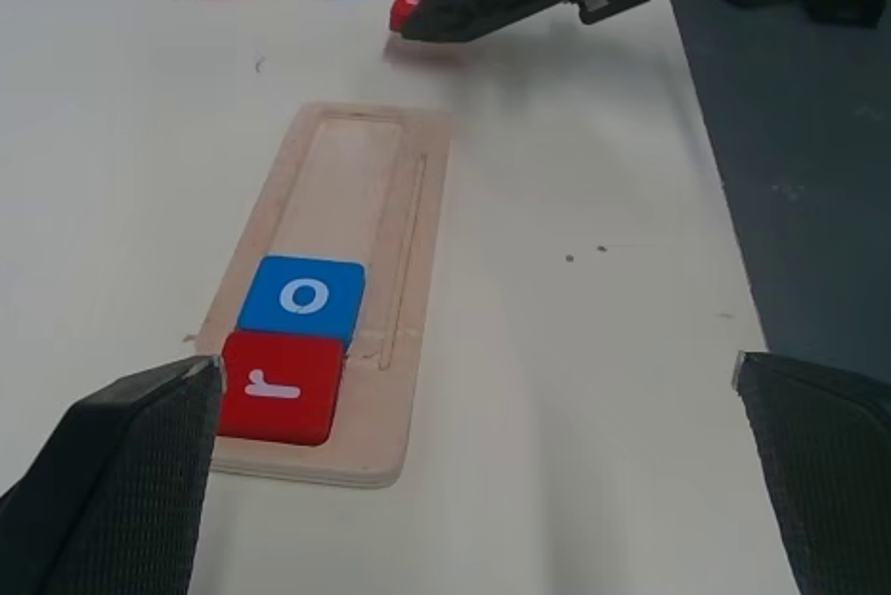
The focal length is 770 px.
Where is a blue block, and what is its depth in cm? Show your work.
Pixel: (308, 297)
Endpoints: (251, 288), (358, 306)
Size in the image = sqrt((358 - 251)^2 + (306 - 288)^2) = 109 px
True size ≈ 3.4 cm
Distance from the camera = focal length * true size / size in the image = 770 * 3.4 / 109 = 24.0 cm
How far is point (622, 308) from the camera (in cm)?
25.1
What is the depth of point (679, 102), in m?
0.346
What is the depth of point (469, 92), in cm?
34.8
